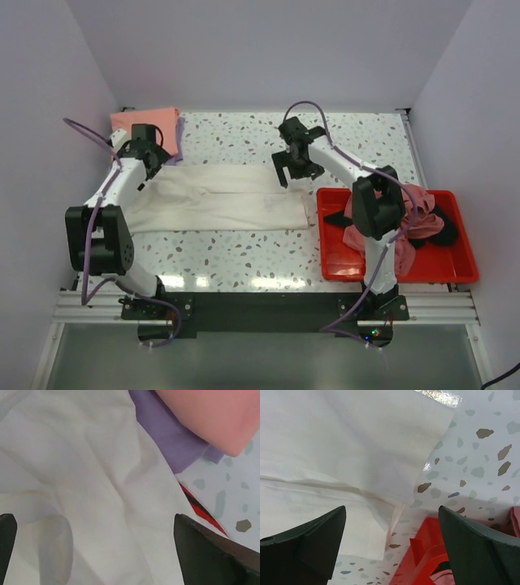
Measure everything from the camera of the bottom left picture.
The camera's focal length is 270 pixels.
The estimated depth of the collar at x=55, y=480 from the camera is two hundred forty-one millimetres.
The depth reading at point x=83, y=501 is two hundred fifty-one millimetres.
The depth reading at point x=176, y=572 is two hundred ninety millimetres.
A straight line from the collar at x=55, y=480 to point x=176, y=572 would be one hundred fifty-seven millimetres long.
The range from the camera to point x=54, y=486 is two hundred forty-one millimetres.
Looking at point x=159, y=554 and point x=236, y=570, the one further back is point x=159, y=554.
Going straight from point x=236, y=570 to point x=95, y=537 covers one hundred ninety-one millimetres.
